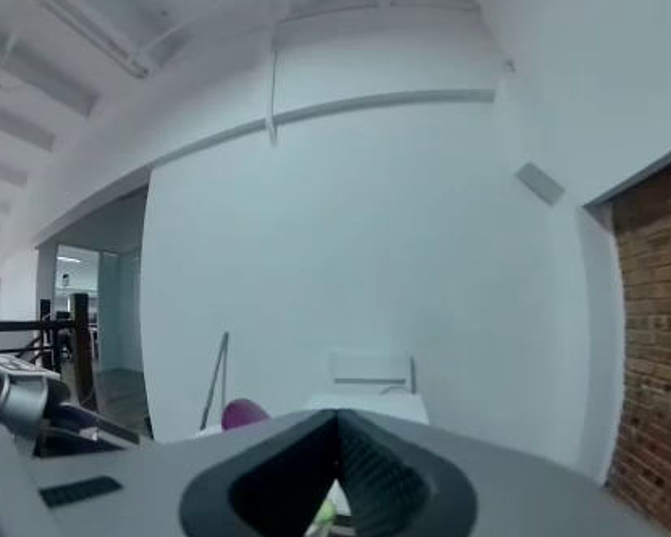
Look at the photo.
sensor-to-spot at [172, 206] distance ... 136.4 centimetres
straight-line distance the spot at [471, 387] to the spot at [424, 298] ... 43.9 centimetres
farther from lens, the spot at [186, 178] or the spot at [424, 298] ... the spot at [186, 178]
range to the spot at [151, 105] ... 156.3 centimetres
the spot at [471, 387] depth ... 88.8 centimetres
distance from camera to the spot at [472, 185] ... 101.0 centimetres
